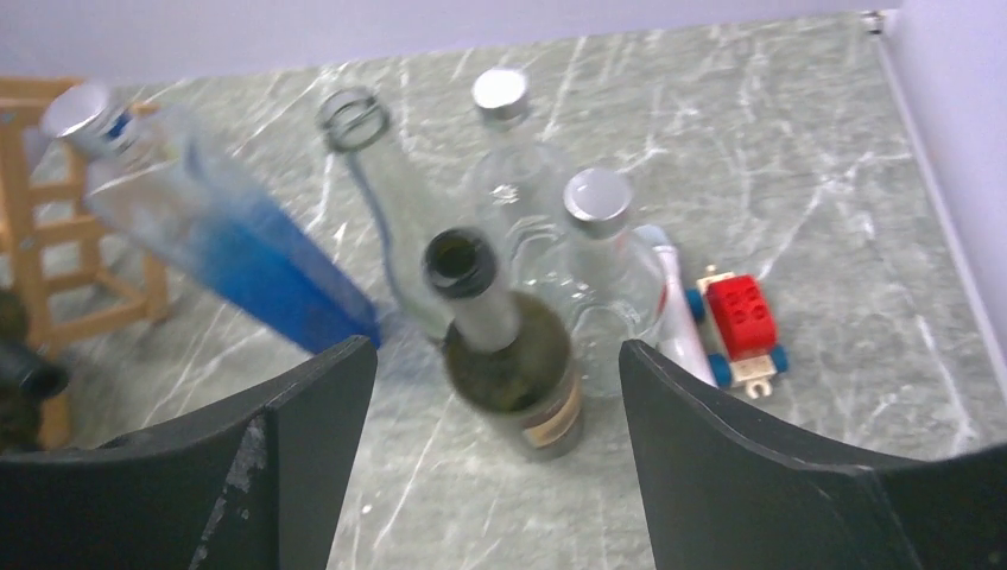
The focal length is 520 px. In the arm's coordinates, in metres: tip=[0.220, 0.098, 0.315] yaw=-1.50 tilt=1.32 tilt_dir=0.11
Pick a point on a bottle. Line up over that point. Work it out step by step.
Bottle: pixel (508, 355)
Spot straight below the gripper: (565, 467)
Gap right in the picture: about -0.013 m
Gap up in the picture: about 0.031 m
Picture right, in the arm's axes = (cos(yaw), sin(yaw)) = (cos(-1.50), sin(-1.50)) = (0.071, -0.997)
Picture up, in the arm's axes = (-sin(yaw), cos(yaw)) = (0.997, 0.071)
Move = gap right * picture right + gap up * picture up = -0.013 * (0.071, -0.997) + 0.031 * (0.997, 0.071) = (0.030, 0.015) m
New position = tip + move = (0.220, 0.098) + (0.030, 0.015) = (0.250, 0.113) m
Distance to move = sqrt(0.030^2 + 0.015^2) = 0.034 m
Lined up before moving (within 0.02 m)? 0.034 >= 0.02, so no
